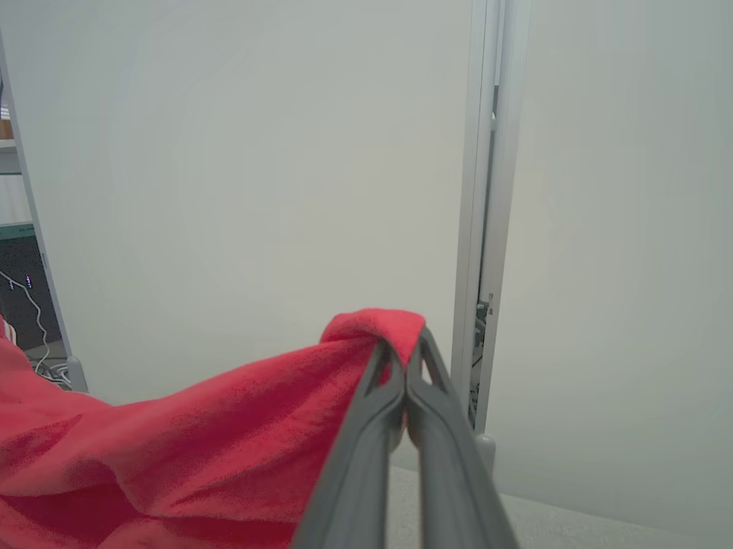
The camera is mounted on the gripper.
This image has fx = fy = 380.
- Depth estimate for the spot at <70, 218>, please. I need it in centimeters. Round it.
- The spot at <70, 218> lies at roughly 90 centimeters from the camera.
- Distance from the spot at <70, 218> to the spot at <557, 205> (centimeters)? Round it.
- In the real scene, the spot at <557, 205> and the spot at <70, 218> are separated by 100 centimeters, point to point.
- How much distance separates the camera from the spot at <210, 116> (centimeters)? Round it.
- In camera coordinates, the spot at <210, 116> has a depth of 70 centimeters.
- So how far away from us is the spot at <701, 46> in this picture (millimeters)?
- The spot at <701, 46> sits 411 millimeters from the camera.
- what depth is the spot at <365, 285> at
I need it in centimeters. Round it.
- The camera is separated from the spot at <365, 285> by 65 centimeters.
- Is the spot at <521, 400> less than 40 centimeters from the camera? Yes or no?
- no
